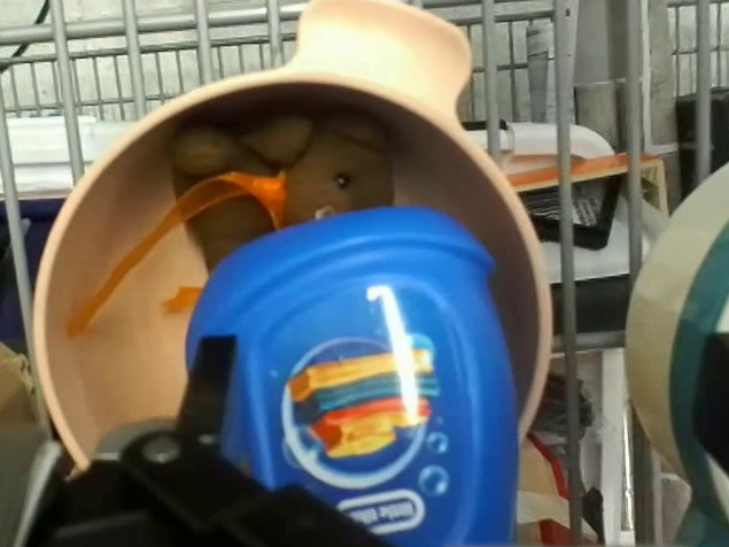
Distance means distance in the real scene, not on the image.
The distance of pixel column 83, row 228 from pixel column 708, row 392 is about 13.8 centimeters.
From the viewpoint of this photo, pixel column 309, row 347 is 17.4 centimeters away.
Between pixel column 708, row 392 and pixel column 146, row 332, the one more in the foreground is pixel column 708, row 392.
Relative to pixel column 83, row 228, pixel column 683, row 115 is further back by 59.8 centimeters.
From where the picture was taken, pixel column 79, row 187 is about 18.5 centimeters away.
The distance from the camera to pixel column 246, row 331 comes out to 17.9 centimeters.
